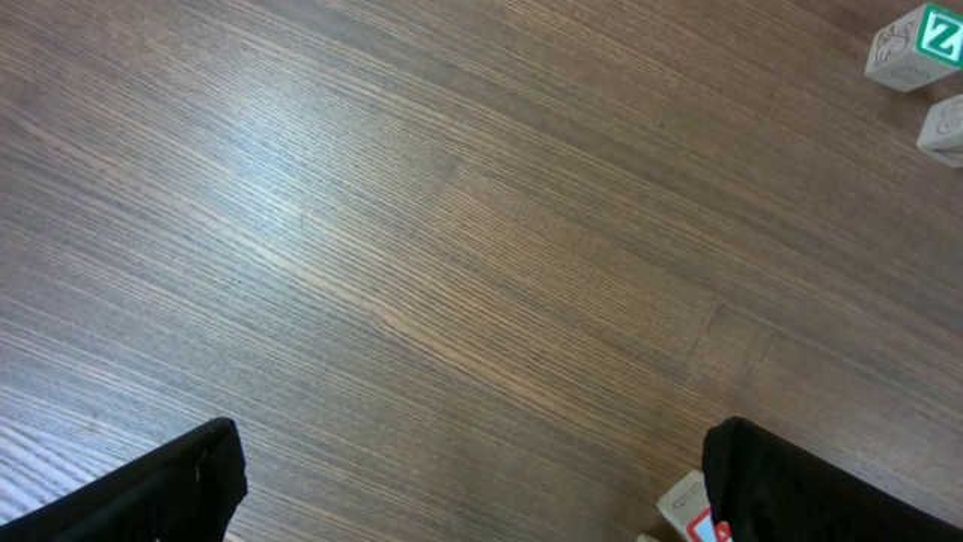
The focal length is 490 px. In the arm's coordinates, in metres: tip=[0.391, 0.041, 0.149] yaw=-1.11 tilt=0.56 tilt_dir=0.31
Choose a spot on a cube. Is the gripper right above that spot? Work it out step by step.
Cube: at (918, 45)
Spot straight below the gripper: (449, 366)
Error right in the image ≈ 0.249 m
Error up in the image ≈ 0.175 m
Image right, in the arm's axes = (cos(yaw), sin(yaw)) = (cos(-1.11), sin(-1.11)) = (0.445, -0.896)
Image up, in the arm's axes = (-sin(yaw), cos(yaw)) = (0.896, 0.445)
Move = error right × image right + error up × image up = 0.249 × (0.445, -0.896) + 0.175 × (0.896, 0.445) = (0.268, -0.145) m
Target = tip + move = (0.391, 0.041) + (0.268, -0.145) = (0.659, -0.104) m
Distance to move = √(0.268² + (-0.145)²) = 0.305 m
Lined up (within 0.02 m)? 0.305 ≥ 0.02, so no
